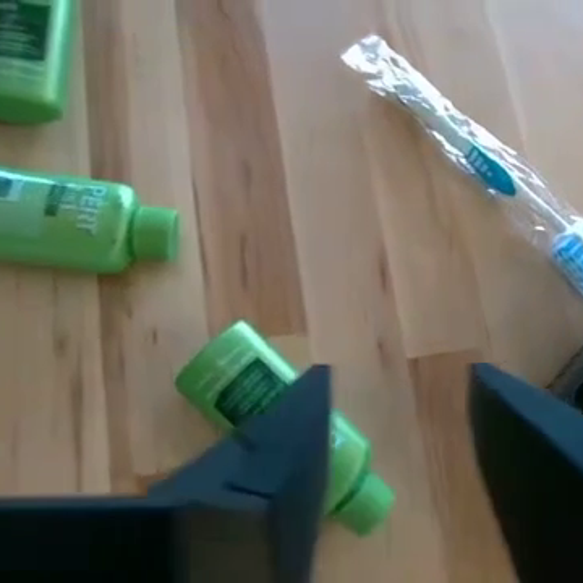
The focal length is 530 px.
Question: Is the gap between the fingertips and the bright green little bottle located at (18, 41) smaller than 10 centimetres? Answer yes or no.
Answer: No.

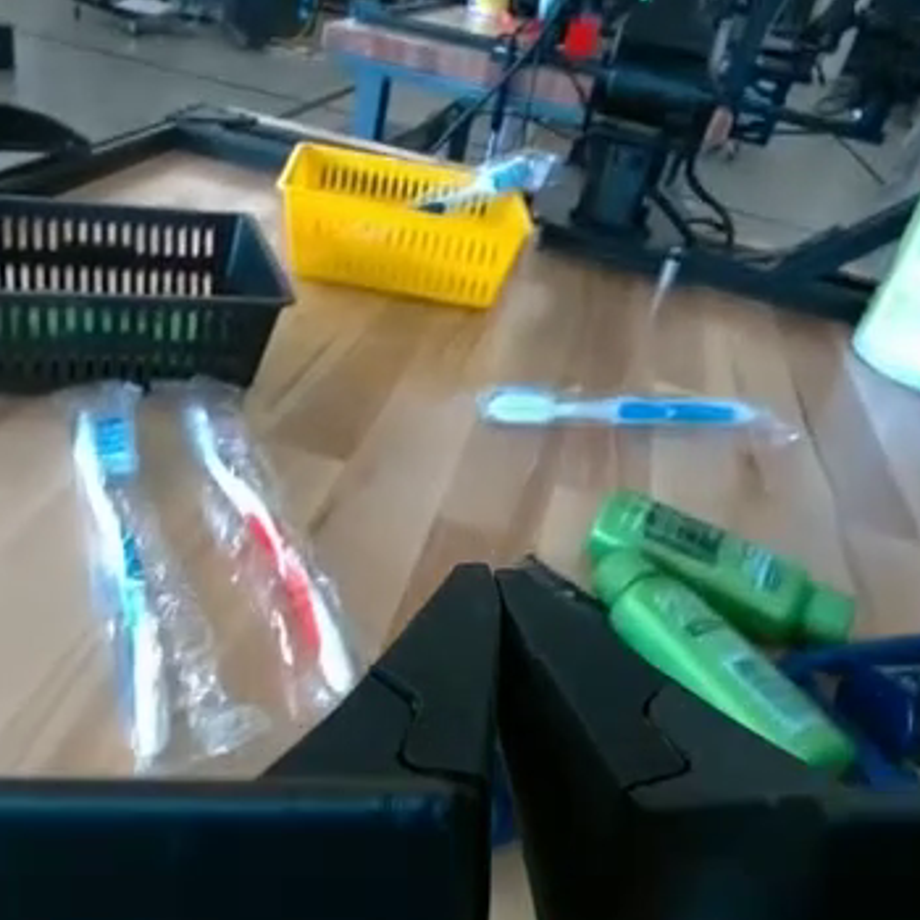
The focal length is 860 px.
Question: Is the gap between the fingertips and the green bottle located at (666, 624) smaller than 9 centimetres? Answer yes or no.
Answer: No.

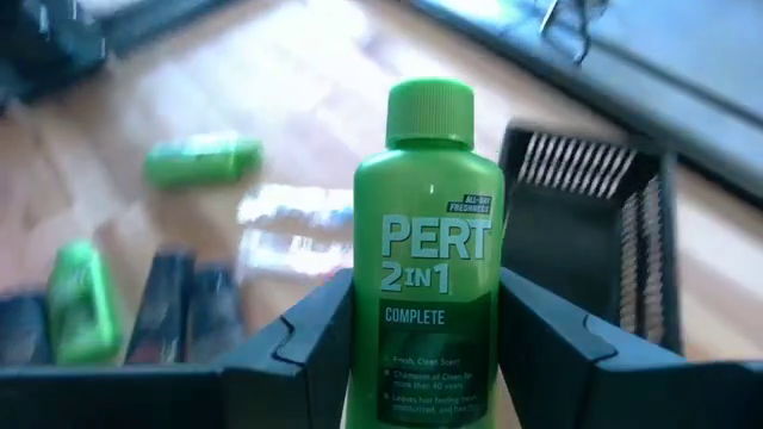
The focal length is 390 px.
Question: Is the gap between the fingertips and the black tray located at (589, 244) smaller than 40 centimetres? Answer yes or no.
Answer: Yes.

